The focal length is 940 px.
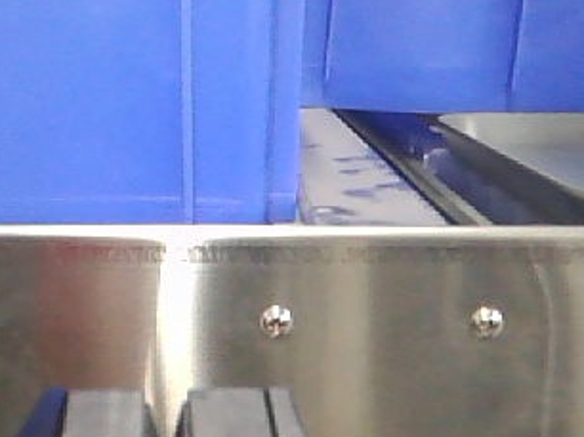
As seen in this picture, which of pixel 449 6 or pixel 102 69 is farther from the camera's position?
pixel 449 6

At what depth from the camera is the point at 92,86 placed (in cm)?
27.3

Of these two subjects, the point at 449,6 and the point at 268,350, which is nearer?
the point at 268,350

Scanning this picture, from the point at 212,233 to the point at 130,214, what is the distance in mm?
44

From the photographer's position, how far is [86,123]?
27.6 cm

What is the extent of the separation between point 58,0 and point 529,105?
364 mm

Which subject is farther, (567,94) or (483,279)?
(567,94)

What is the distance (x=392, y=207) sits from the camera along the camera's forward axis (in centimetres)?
34.1

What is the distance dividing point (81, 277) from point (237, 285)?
0.140 feet

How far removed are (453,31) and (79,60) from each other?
335mm

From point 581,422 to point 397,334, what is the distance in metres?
0.056

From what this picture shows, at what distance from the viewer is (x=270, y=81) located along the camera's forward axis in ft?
0.933

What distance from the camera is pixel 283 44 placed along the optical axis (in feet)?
0.951

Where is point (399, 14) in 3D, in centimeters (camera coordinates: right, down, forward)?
(6.1, -11.7, 55.2)

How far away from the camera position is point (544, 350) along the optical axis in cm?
27.4

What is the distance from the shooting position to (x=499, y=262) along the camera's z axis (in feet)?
0.877

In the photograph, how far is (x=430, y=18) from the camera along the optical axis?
21.79 inches

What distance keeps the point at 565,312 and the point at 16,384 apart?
5.92 inches

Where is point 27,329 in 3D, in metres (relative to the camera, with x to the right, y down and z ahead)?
(-0.072, 0.031, 0.252)

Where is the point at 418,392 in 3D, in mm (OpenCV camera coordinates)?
(34, 48, 271)

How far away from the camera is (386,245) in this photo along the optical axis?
10.34 inches
